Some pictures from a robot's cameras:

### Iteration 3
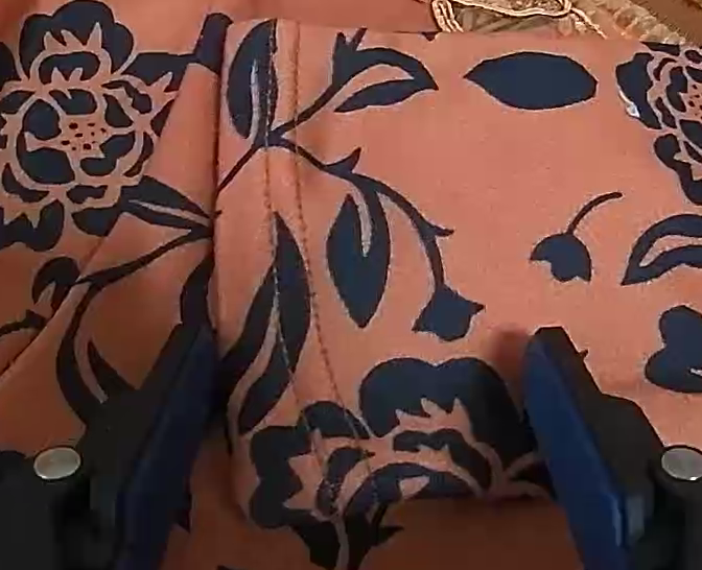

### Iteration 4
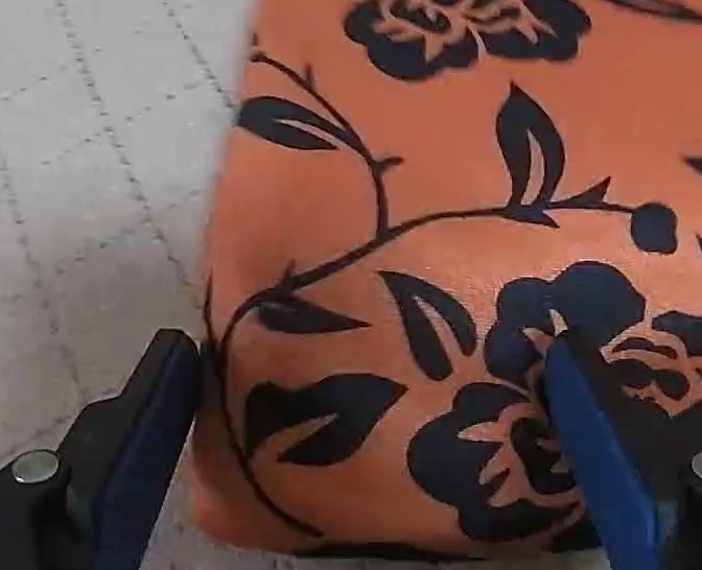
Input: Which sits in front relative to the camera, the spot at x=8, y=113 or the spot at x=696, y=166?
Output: The spot at x=696, y=166.
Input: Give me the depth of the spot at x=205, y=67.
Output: 0.183 m.
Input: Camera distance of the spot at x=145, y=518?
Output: 0.090 m.
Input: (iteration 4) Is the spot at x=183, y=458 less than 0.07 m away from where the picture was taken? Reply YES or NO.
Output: NO.
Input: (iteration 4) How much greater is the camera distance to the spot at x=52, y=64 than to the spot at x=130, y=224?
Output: 0.028 m.
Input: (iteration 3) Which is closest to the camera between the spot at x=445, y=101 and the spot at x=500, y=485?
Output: The spot at x=500, y=485.
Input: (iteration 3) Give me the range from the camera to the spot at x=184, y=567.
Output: 0.101 m.
